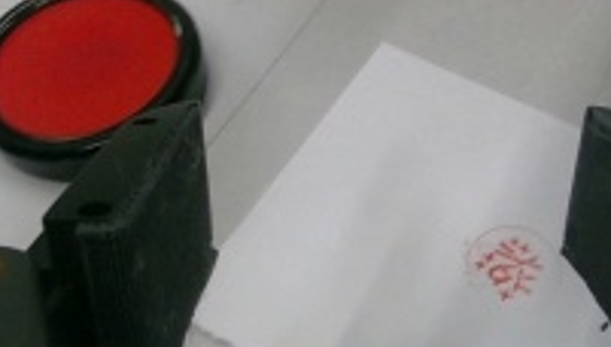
depth to the white paper sheet @ (417, 293) = 16.4 cm
depth to the point at (533, 7) = 21.4 cm
depth to the point at (89, 245) = 6.7 cm
depth to the point at (320, 165) = 18.7 cm
depth to the point at (275, 105) = 20.1 cm
depth to the point at (493, 193) = 17.8 cm
distance camera to the point at (171, 31) = 20.3 cm
the point at (548, 59) distance from lens = 20.2 cm
